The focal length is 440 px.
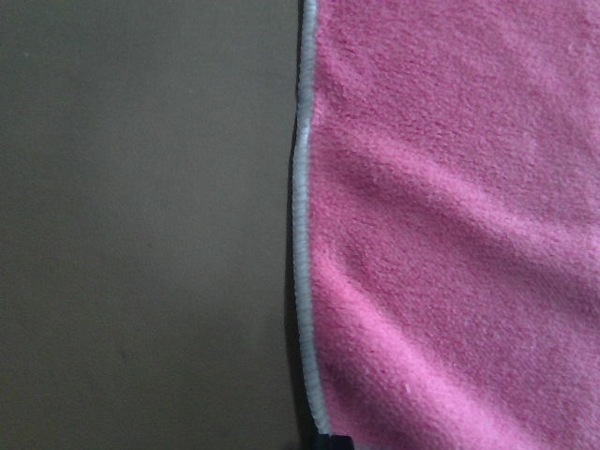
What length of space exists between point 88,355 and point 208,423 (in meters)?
0.05

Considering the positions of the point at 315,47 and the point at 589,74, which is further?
the point at 589,74

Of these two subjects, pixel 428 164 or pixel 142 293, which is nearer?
pixel 142 293

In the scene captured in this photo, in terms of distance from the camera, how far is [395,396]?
16.2cm

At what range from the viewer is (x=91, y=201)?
6.15 inches

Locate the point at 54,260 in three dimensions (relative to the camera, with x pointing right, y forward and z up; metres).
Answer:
(-0.086, 0.152, -0.011)

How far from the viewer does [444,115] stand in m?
0.18

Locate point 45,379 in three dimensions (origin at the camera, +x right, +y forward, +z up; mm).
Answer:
(-86, 147, -51)

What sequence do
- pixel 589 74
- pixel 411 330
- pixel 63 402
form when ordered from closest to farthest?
pixel 63 402 → pixel 411 330 → pixel 589 74

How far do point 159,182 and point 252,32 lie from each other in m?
0.07

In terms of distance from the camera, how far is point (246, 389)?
0.16 meters

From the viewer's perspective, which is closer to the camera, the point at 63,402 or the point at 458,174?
the point at 63,402

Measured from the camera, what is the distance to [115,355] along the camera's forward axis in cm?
15.2

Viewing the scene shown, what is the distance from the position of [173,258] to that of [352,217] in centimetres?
6.9

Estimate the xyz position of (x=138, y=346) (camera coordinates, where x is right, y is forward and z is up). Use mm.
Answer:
(-57, 154, -42)

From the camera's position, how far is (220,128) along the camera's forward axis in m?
0.17

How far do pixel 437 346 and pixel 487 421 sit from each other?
0.115 feet

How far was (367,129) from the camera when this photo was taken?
177 mm

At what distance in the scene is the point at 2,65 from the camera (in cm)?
15.6

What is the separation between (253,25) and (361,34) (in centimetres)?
4.5

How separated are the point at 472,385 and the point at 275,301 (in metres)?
0.08

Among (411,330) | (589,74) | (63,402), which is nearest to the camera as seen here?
(63,402)

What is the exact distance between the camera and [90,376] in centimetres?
15.0
